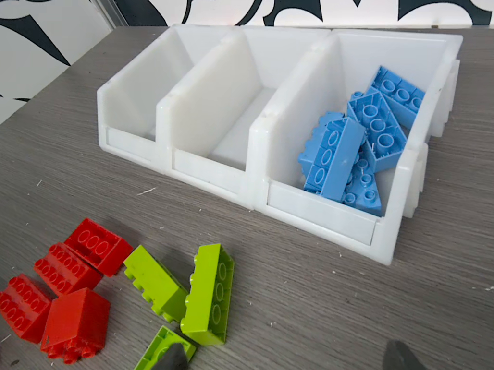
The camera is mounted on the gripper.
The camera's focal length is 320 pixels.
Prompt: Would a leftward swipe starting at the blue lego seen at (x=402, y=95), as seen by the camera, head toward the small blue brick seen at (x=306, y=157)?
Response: Yes.

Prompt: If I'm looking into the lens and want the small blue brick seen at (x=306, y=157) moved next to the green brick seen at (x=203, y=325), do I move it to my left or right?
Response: Right.

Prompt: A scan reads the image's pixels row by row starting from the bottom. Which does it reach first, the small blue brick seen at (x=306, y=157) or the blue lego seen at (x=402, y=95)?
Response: The small blue brick.

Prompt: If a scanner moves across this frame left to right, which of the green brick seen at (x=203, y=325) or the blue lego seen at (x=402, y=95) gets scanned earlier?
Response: The green brick.

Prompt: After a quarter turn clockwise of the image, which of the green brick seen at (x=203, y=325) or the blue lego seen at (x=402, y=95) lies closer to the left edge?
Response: The green brick.

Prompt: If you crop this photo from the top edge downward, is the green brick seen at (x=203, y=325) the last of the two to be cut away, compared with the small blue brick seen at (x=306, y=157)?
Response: Yes.

